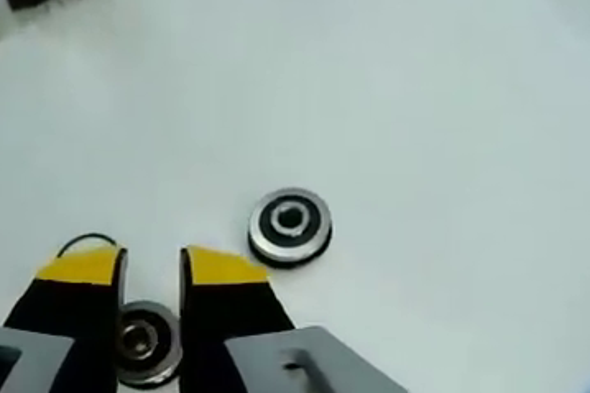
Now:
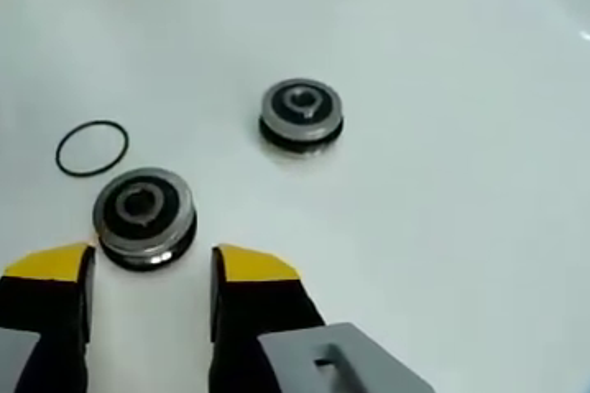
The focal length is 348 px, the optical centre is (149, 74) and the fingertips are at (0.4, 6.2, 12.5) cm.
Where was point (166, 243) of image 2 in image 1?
[163, 373]
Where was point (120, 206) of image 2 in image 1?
[120, 342]
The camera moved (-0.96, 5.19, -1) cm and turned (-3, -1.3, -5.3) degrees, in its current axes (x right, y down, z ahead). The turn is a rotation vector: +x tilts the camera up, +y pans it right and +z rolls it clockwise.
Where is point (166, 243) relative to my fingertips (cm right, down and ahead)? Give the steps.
Match in image 1: (163, 373)
Lens distortion: too large to triangulate
Depth ≈ 11.8 cm
Right of the camera ≈ 0.6 cm
Down from the camera ≈ 6.2 cm
Offset = (right, down, depth) - fingertips = (0.6, 6.2, 11.8) - (0.4, 6.2, 12.5) = (0.2, 0.0, -0.7) cm
Would the fingertips close on that exact spot? yes
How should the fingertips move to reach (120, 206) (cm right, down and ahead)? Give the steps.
Match in image 1: (120, 342)
Lens distortion: too large to triangulate
Depth ≈ 13.2 cm
Right of the camera ≈ -1.1 cm
Down from the camera ≈ 5.3 cm
Offset = (right, down, depth) - fingertips = (-1.1, 5.3, 13.2) - (0.4, 6.2, 12.5) = (-1.5, -0.9, 0.7) cm
Would the fingertips close on that exact spot? maybe
